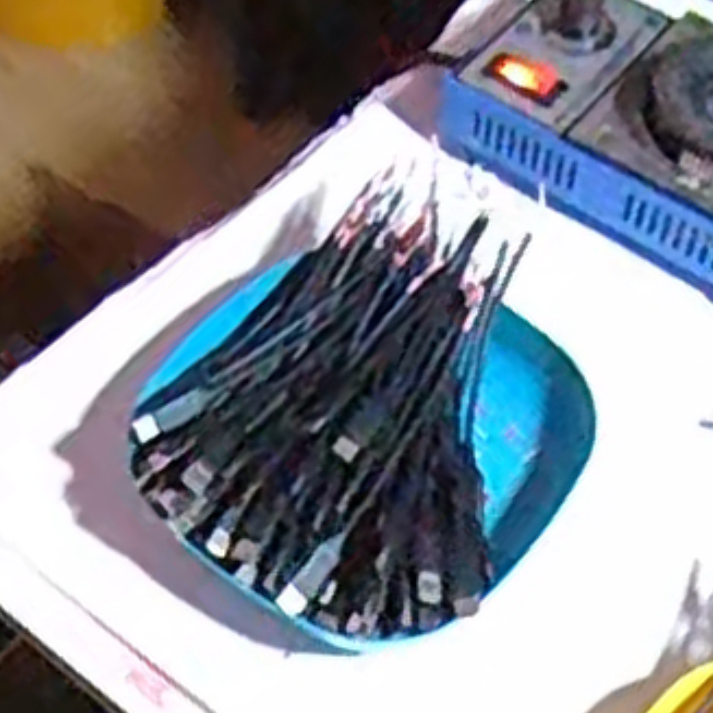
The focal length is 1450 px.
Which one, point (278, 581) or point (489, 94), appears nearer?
point (278, 581)

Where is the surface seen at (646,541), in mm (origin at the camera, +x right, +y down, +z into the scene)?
(99, 63, 493)

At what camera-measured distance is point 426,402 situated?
1.611 ft

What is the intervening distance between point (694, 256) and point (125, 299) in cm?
21.5

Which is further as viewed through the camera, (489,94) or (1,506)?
(489,94)

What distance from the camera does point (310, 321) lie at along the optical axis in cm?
49.8

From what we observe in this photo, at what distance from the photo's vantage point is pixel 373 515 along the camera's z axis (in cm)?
46.3

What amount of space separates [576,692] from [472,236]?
0.545ft

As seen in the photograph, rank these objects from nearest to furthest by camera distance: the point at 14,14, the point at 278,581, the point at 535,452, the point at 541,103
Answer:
the point at 278,581 < the point at 535,452 < the point at 541,103 < the point at 14,14

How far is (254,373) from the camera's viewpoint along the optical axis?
48.1cm

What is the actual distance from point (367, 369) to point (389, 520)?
0.056 meters

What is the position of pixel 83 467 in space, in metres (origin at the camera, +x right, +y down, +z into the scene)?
(-0.094, 0.038, 0.501)

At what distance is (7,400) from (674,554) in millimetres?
238

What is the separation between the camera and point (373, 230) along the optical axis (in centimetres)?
51.8

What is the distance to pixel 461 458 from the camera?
0.485 metres

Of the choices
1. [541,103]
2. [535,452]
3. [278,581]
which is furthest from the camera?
[541,103]

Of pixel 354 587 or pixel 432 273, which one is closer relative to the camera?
pixel 354 587

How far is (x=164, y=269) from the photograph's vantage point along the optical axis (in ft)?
1.824

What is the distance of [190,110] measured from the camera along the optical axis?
1.518m

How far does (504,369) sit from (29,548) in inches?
6.83

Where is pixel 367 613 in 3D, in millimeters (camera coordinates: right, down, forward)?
(3, 79, 447)

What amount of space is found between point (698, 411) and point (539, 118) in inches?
5.00

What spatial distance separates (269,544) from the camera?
17.80 inches
